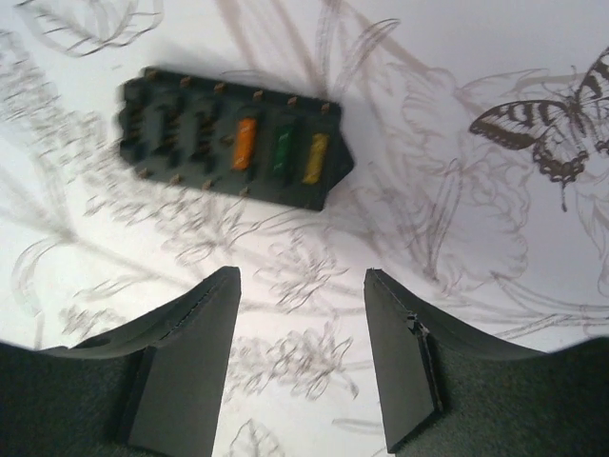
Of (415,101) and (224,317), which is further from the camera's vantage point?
(415,101)

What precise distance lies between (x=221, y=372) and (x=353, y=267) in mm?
97

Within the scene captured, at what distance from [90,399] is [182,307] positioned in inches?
1.75

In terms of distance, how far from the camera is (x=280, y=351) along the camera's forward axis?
0.21 m

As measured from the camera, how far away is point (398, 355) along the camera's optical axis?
0.323 ft

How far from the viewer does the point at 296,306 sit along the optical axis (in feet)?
0.66

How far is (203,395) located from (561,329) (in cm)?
19.8

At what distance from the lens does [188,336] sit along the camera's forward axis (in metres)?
0.09

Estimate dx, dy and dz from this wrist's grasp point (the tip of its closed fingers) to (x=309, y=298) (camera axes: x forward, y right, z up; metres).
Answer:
(0.052, 0.007, -0.018)

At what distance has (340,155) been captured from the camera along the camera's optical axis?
17.4 cm

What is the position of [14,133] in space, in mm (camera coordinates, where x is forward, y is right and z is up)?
(183, -145, 48)

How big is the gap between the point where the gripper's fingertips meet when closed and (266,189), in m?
0.04

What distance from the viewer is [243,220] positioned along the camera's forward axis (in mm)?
192

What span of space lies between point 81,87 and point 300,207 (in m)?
0.12

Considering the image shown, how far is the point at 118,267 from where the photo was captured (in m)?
0.20

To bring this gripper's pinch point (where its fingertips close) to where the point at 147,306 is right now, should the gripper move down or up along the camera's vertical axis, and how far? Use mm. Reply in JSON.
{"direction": "down", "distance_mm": 23}

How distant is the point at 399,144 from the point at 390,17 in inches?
2.24

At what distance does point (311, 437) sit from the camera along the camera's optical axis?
0.22m

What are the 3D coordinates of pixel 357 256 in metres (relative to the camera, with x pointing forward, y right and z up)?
(0.196, 0.026, -0.013)

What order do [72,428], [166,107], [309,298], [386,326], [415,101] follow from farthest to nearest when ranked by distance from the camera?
1. [309,298]
2. [415,101]
3. [166,107]
4. [386,326]
5. [72,428]

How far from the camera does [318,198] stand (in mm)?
163

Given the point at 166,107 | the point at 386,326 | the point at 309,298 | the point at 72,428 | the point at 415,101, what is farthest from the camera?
the point at 309,298

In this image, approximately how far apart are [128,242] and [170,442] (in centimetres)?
13.8

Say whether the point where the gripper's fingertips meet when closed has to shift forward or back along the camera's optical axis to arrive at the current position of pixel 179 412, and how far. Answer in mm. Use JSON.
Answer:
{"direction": "back", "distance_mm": 68}

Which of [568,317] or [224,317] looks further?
[568,317]

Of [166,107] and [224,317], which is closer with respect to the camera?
[224,317]

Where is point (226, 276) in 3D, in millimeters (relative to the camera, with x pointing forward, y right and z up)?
(127, -27, -16)
